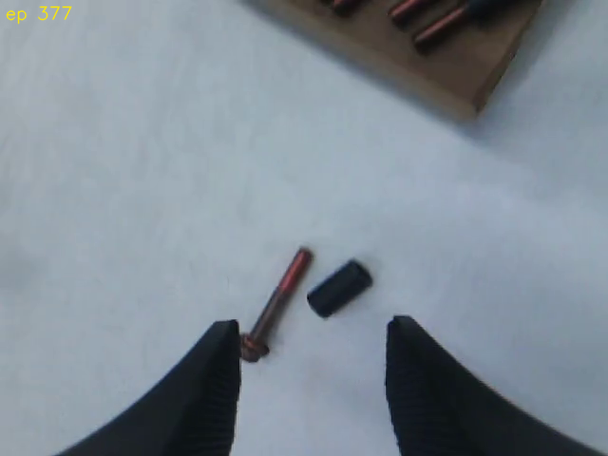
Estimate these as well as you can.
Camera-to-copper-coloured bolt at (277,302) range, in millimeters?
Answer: 269 millimeters
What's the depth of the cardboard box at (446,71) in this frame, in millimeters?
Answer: 238 millimeters
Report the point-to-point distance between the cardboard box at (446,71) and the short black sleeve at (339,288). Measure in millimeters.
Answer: 126 millimeters
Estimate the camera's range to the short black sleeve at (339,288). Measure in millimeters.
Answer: 253 millimeters
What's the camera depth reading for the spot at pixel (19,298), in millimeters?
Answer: 319 millimeters
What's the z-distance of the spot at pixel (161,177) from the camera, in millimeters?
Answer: 283 millimeters
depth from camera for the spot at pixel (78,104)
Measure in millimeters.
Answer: 288 millimeters
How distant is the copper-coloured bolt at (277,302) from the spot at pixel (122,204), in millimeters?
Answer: 116 millimeters
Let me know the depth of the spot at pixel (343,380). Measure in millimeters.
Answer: 278 millimeters
